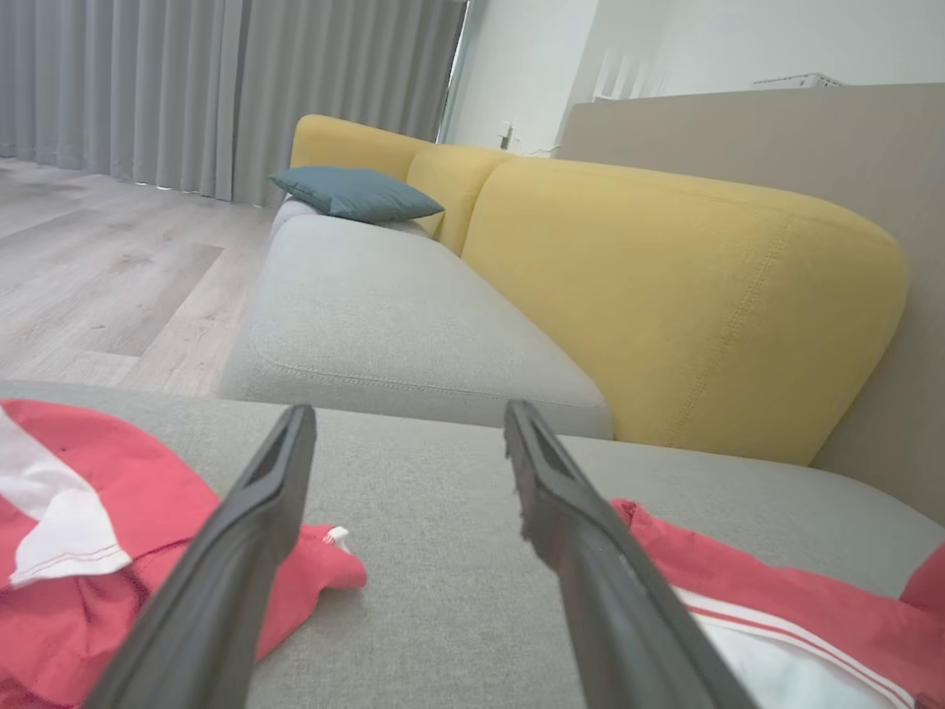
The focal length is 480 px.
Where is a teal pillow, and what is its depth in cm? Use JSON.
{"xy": [360, 195], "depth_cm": 162.6}
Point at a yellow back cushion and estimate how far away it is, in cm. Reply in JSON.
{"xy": [710, 289], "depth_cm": 63.9}
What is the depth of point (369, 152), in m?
2.648
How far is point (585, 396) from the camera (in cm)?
71.5
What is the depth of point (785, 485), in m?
0.514
